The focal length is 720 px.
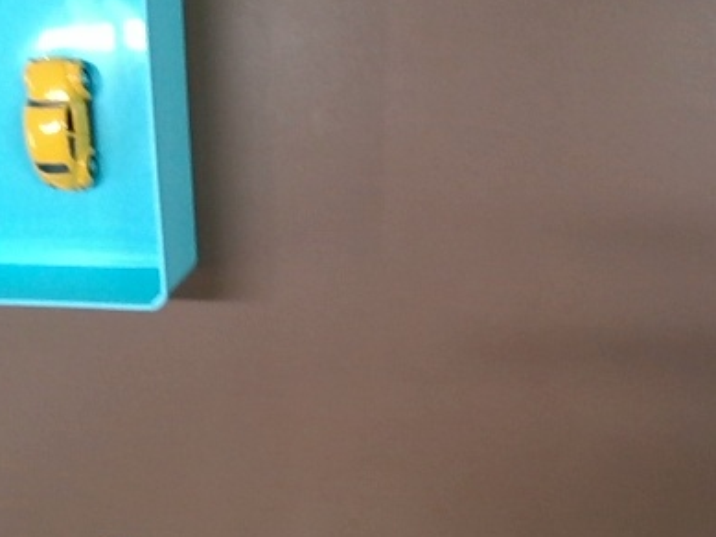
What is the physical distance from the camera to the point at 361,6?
0.578 metres

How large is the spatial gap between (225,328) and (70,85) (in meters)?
0.234

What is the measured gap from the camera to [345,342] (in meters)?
0.635

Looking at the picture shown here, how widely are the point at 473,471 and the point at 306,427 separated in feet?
0.528

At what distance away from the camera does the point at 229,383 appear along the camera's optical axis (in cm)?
65.4

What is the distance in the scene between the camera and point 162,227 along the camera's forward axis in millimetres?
552

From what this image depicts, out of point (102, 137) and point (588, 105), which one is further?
point (102, 137)

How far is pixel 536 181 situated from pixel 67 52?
39.9cm

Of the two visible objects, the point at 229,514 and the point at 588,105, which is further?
the point at 229,514

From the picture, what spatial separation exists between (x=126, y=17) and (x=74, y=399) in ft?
1.123

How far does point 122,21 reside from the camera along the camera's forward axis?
1.967 feet

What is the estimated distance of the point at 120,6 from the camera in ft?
1.960

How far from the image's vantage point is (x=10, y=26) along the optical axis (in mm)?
608

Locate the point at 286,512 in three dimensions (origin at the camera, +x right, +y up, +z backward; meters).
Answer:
(-0.069, -0.234, -0.675)

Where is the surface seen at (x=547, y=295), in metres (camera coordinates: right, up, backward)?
(0.164, -0.023, -0.608)

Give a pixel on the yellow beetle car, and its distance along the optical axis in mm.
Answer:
[59,124], 589 mm

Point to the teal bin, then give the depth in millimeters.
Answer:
[173, 92], 574 millimeters

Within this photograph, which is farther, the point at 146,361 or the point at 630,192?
the point at 146,361

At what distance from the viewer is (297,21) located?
58.5cm
